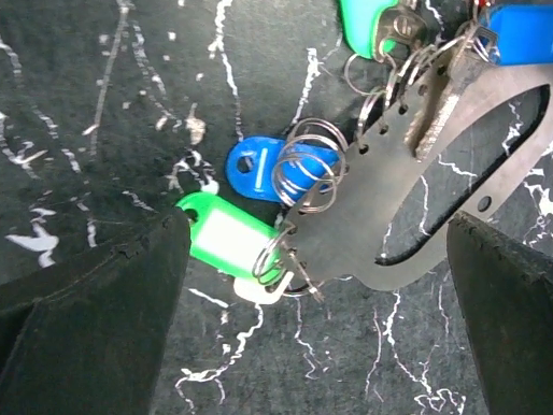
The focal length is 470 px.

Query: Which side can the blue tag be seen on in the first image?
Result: Right.
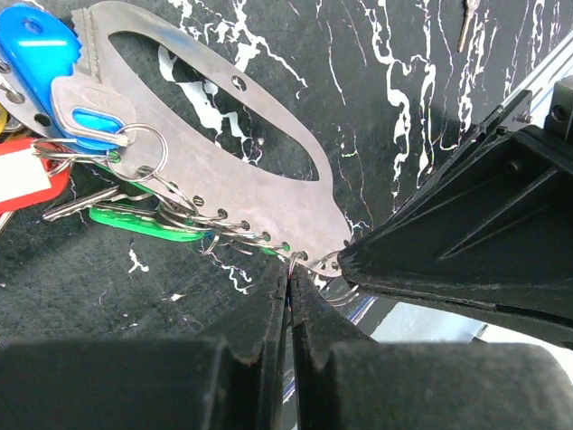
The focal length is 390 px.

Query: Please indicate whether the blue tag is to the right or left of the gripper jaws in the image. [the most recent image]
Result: Left.
